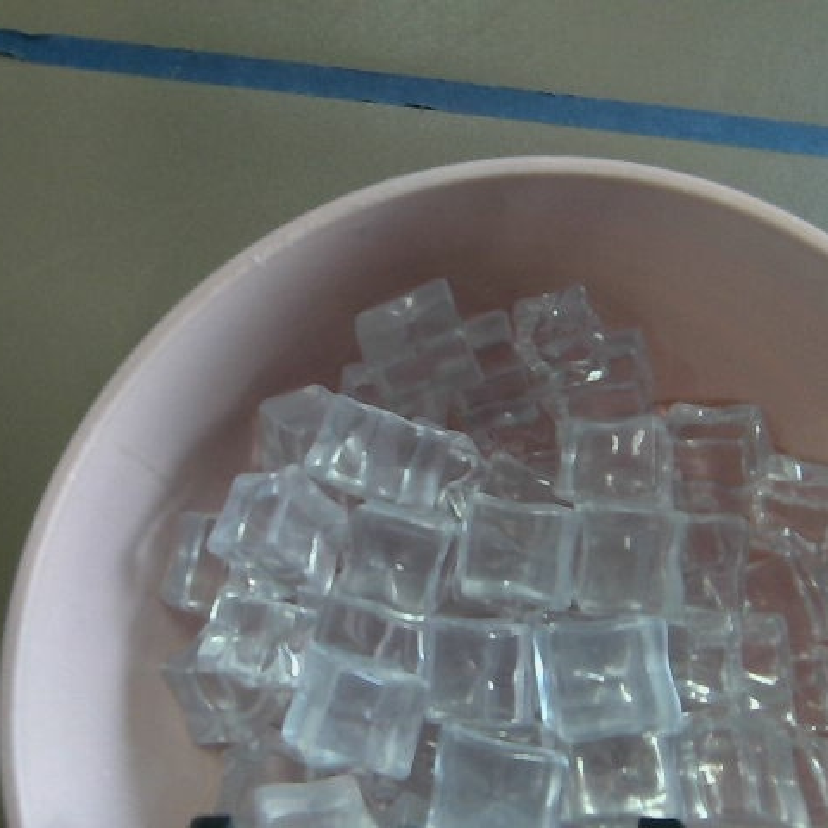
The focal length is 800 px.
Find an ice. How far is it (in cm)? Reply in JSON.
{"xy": [494, 784], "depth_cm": 16.4}
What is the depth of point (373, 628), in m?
0.18
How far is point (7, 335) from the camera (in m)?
0.24
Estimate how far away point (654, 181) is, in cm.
15.1
